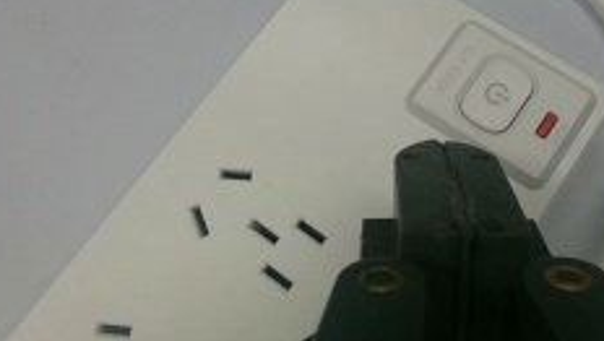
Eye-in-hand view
pixel of the power button: 493,92
small red indicator position in the image: 548,123
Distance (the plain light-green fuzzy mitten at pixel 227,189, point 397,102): can't see any plain light-green fuzzy mitten
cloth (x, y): can't see any cloth
point 454,29 / point 519,292 distance: 8.6 centimeters
